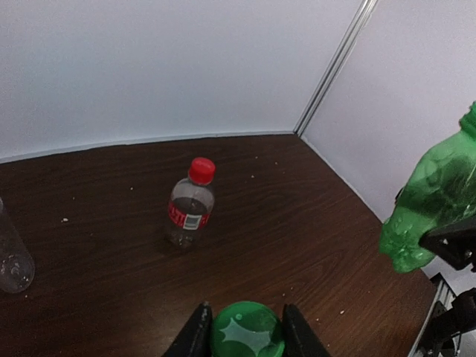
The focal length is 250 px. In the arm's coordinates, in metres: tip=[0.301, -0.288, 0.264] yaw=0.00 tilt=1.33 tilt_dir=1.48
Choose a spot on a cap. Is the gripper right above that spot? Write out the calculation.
Cap: pixel (247, 330)
Where the gripper would land: (247, 315)
Error right in the image ≈ -0.003 m
Error up in the image ≈ -0.010 m
Image right, in the arm's axes = (cos(yaw), sin(yaw)) = (cos(0.00), sin(0.00)) = (1.000, 0.000)
Image up, in the arm's axes = (-sin(yaw), cos(yaw)) = (0.000, 1.000)
Move = error right × image right + error up × image up = -0.003 × (1.000, 0.000) + (-0.010) × (0.000, 1.000) = (-0.003, -0.010) m
Goal = tip + move = (0.301, -0.288) + (-0.003, -0.010) = (0.298, -0.298) m
Length of the move = √((-0.003)² + (-0.010)²) = 0.010 m
Lined up (within 0.02 m)? 0.010 < 0.02, so yes
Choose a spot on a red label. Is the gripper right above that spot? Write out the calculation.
Red label: pixel (190, 222)
Where the gripper would land: (247, 315)
Error right in the image ≈ -0.021 m
Error up in the image ≈ 0.186 m
Image right, in the arm's axes = (cos(yaw), sin(yaw)) = (cos(0.00), sin(0.00)) = (1.000, 0.000)
Image up, in the arm's axes = (-sin(yaw), cos(yaw)) = (0.000, 1.000)
Move = error right × image right + error up × image up = -0.021 × (1.000, 0.000) + 0.186 × (0.000, 1.000) = (-0.021, 0.186) m
Goal = tip + move = (0.301, -0.288) + (-0.021, 0.186) = (0.280, -0.102) m
Length of the move = √((-0.021)² + 0.186²) = 0.187 m
Lined up (within 0.02 m)? 0.187 ≥ 0.02, so no
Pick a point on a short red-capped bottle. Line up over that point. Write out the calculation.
Short red-capped bottle: pixel (192, 197)
Where the gripper would land: (247, 315)
Error right in the image ≈ -0.028 m
Error up in the image ≈ 0.197 m
Image right, in the arm's axes = (cos(yaw), sin(yaw)) = (cos(0.00), sin(0.00)) = (1.000, 0.000)
Image up, in the arm's axes = (-sin(yaw), cos(yaw)) = (0.000, 1.000)
Move = error right × image right + error up × image up = -0.028 × (1.000, 0.000) + 0.197 × (0.000, 1.000) = (-0.028, 0.197) m
Goal = tip + move = (0.301, -0.288) + (-0.028, 0.197) = (0.273, -0.091) m
Length of the move = √((-0.028)² + 0.197²) = 0.199 m
Already lined up (within 0.02 m)? 0.199 ≥ 0.02, so no
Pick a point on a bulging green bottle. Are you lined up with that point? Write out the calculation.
Bulging green bottle: pixel (436, 197)
Where the gripper would land: (247, 315)
Error right in the image ≈ 0.111 m
Error up in the image ≈ 0.058 m
Image right, in the arm's axes = (cos(yaw), sin(yaw)) = (cos(0.00), sin(0.00)) = (1.000, 0.000)
Image up, in the arm's axes = (-sin(yaw), cos(yaw)) = (0.000, 1.000)
Move = error right × image right + error up × image up = 0.111 × (1.000, 0.000) + 0.058 × (0.000, 1.000) = (0.111, 0.058) m
Goal = tip + move = (0.301, -0.288) + (0.111, 0.058) = (0.412, -0.230) m
Length of the move = √(0.111² + 0.058²) = 0.125 m
Lined up (within 0.02 m)? 0.125 ≥ 0.02, so no
